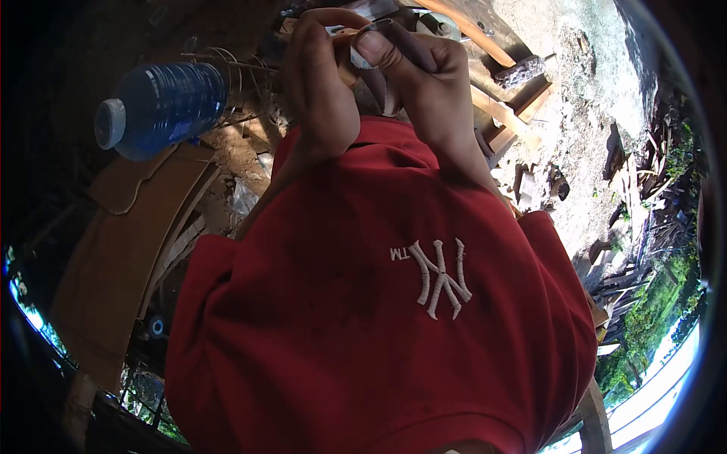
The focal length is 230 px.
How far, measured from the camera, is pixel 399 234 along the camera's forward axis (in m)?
0.156

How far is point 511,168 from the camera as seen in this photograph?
4.379 feet

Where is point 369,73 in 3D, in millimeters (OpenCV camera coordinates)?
(7, -134, 163)

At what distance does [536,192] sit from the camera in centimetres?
147.1

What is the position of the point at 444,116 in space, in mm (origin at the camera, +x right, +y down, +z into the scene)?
(56, -77, 133)

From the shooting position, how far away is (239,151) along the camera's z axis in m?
1.227

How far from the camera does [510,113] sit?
0.521m

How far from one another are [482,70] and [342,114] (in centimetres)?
63.9

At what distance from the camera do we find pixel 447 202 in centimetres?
16.7

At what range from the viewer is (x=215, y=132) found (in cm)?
115.0

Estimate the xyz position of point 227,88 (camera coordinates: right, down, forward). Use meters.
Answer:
(-0.427, -0.463, 0.550)

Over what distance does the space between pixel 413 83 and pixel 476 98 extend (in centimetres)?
54.3

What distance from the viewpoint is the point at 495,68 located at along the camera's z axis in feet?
1.544

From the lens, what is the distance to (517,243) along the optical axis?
0.149m
